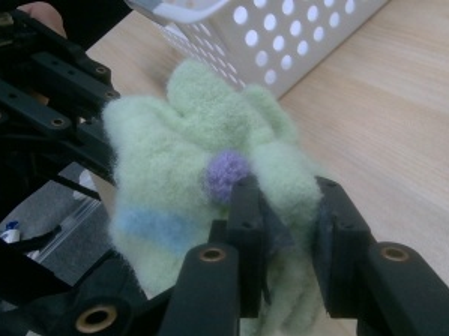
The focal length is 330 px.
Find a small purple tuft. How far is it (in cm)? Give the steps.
Location: (229, 168)
Endpoints: (210, 194), (239, 154)
Size in pixels = sqrt((239 - 210)^2 + (194 - 154)^2) = 49 px
True size: about 1.4 cm
Depth = focal length * true size / size in pixels = 330 * 1.4 / 49 = 9.4 cm
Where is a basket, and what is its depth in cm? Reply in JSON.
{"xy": [262, 41], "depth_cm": 20.0}
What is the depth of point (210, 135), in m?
0.098
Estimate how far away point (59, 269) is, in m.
1.214
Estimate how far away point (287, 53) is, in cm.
21.5
